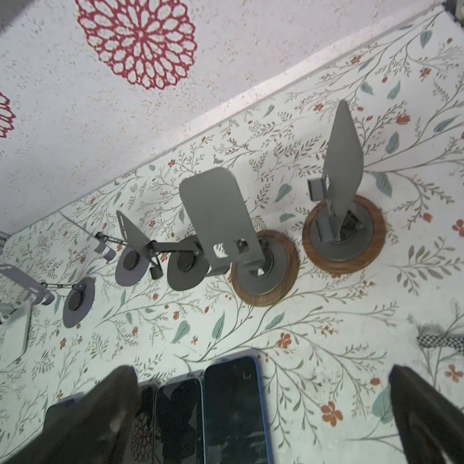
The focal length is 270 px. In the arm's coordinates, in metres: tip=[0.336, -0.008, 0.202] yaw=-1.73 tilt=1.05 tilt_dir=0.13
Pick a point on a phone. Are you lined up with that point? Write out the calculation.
Phone: pixel (236, 445)
Spot straight below the gripper: (357, 390)
Gap right in the image ≈ -0.122 m
Gap up in the image ≈ -0.046 m
Image right, in the arm's axes = (cos(yaw), sin(yaw)) = (cos(-1.73), sin(-1.73)) = (-0.159, -0.987)
Image up, in the arm's axes = (-sin(yaw), cos(yaw)) = (0.987, -0.159)
Move = gap right × image right + gap up × image up = -0.122 × (-0.159, -0.987) + (-0.046) × (0.987, -0.159) = (-0.026, 0.128) m
Target = tip + move = (0.336, -0.008) + (-0.026, 0.128) = (0.310, 0.120) m
Length of the move = √((-0.026)² + 0.128²) = 0.131 m
Lined up (within 0.02 m)? 0.131 ≥ 0.02, so no
